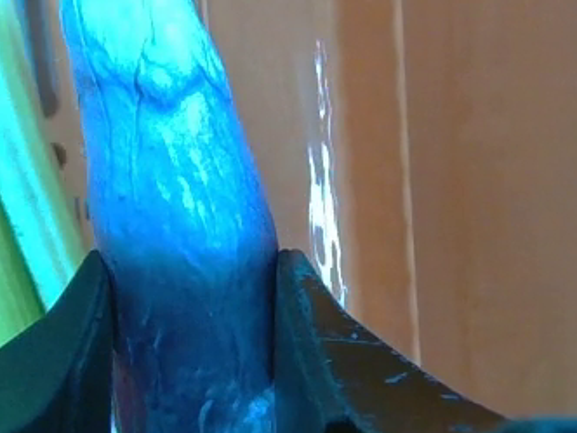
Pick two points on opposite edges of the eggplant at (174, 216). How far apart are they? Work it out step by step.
Actual span ≈ 3.0 cm
Endpoints: (92, 228), (266, 204)
Span in pixels = √((266 − 92)² + (228 − 204)²) = 176 px
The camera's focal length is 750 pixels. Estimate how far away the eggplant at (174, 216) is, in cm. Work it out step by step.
Distance = focal length × actual span / span in pixels = 750 × 3.0 / 176 = 12.8 cm
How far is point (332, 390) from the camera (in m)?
0.080
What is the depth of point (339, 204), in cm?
26.6
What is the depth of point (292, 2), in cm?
25.4
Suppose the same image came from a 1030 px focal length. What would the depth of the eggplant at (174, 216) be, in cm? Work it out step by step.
Distance = focal length × actual span / span in pixels = 1030 × 3.0 / 176 = 17.6 cm
